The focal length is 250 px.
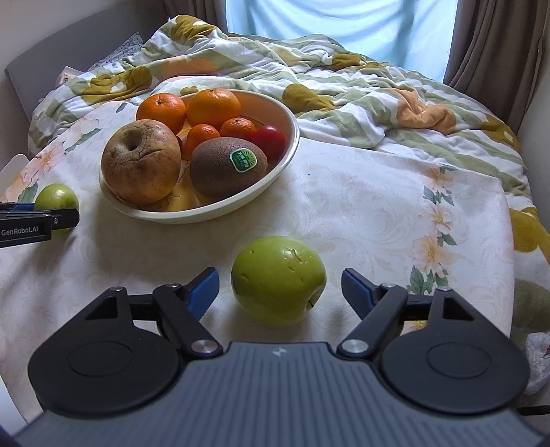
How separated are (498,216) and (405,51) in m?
1.254

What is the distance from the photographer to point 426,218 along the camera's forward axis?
0.645 feet

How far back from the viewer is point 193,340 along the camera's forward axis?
59 mm

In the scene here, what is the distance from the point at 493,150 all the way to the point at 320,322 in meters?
0.757

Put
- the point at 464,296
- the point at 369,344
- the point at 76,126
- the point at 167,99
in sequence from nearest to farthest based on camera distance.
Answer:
the point at 369,344, the point at 464,296, the point at 167,99, the point at 76,126

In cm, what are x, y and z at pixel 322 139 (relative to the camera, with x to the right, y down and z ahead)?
(8.4, -13.7, 47.3)

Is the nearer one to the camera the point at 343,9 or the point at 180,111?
the point at 180,111

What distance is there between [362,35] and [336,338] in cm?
141.4

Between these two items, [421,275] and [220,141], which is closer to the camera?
[421,275]

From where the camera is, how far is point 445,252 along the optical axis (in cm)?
17.5

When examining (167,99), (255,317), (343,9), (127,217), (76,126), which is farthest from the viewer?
(343,9)

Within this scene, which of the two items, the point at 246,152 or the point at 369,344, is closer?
the point at 369,344

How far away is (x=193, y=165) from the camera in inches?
7.46

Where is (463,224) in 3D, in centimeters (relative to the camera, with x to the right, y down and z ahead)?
(16.9, 1.2, 19.0)

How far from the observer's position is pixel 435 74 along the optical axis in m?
1.017

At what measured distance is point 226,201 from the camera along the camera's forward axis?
17.1 cm

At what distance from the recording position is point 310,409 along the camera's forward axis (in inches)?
1.47

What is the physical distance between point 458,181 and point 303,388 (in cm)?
26.4

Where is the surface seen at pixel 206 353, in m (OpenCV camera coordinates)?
(-0.018, 0.035, 0.055)

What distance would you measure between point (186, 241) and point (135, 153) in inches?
3.05

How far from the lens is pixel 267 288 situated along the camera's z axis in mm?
110

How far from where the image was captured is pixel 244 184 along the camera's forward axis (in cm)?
18.9

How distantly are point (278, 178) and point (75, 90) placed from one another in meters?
1.040
